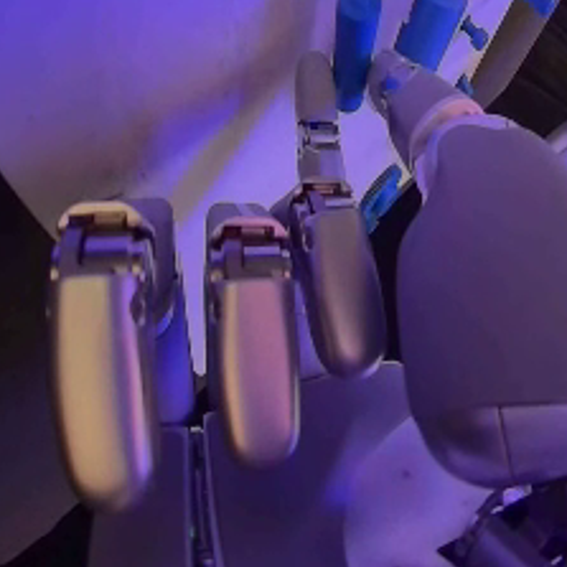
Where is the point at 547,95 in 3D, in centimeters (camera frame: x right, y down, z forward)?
(108.6, -58.7, 104.1)

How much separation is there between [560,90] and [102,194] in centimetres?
168.9

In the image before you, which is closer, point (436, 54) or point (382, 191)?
point (436, 54)

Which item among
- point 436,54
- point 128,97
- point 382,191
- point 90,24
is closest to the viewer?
point 90,24

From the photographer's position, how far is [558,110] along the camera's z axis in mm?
1024

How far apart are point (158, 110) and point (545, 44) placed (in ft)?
5.909

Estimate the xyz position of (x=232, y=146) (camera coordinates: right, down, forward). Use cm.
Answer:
(-2.2, -4.4, 13.8)

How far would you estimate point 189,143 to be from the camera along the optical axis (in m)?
0.120

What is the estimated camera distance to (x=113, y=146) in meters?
0.099

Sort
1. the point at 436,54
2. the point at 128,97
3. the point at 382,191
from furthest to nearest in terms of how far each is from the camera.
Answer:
the point at 382,191
the point at 436,54
the point at 128,97

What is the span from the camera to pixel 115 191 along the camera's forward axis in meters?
0.114

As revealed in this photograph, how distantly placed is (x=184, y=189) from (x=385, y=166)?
0.239m

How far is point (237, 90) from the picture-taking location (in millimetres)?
116

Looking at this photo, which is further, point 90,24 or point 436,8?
point 436,8

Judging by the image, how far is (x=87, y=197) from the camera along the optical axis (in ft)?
0.349

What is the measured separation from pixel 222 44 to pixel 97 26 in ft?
0.132

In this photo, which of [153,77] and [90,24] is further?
[153,77]

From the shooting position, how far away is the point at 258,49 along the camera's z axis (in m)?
0.107

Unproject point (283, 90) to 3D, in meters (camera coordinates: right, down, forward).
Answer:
(-0.002, -0.062, 0.132)

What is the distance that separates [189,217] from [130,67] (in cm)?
7.4

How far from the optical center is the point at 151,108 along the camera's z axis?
3.86 inches

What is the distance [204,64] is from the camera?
0.099 m
